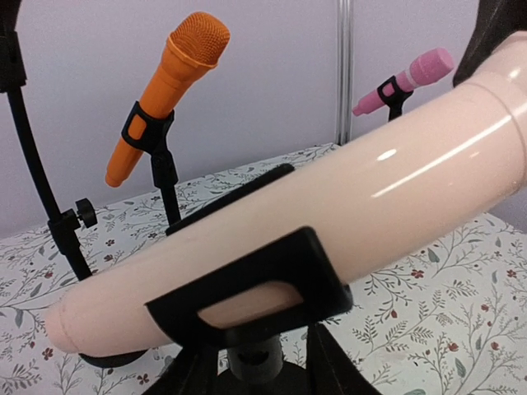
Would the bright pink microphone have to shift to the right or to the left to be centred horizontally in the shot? left
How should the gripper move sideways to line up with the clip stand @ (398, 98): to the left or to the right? right
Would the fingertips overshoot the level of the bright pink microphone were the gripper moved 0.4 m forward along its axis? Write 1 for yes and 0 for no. 1
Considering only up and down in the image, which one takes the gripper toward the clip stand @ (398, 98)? up
